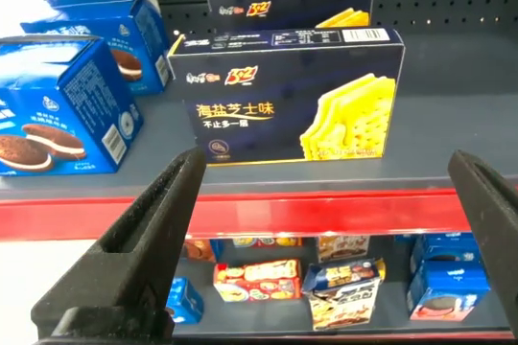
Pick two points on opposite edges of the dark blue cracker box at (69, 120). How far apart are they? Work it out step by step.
Actual span: about 12.1 cm
Endpoints: (69, 36), (69, 173)
Span in the image = 173 - 36 = 137 px
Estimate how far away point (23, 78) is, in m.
0.23
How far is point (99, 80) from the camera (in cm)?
27.0
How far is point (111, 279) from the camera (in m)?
0.07
